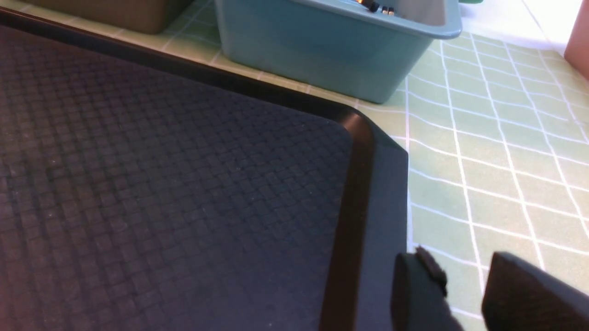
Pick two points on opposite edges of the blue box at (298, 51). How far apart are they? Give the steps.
Physical span ≈ 19.0 cm
Endpoints: (222, 51), (424, 51)
Span in the image = 424 − 222 = 202 px
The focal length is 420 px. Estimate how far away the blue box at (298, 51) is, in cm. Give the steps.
Depth = focal length × physical span / span in the image = 420 × 19.0 / 202 = 39.5 cm
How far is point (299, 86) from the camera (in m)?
0.407
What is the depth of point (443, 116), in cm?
41.9
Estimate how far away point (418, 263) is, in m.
0.101
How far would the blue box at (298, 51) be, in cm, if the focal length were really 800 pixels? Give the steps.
Depth = focal length × physical span / span in the image = 800 × 19.0 / 202 = 75.2 cm
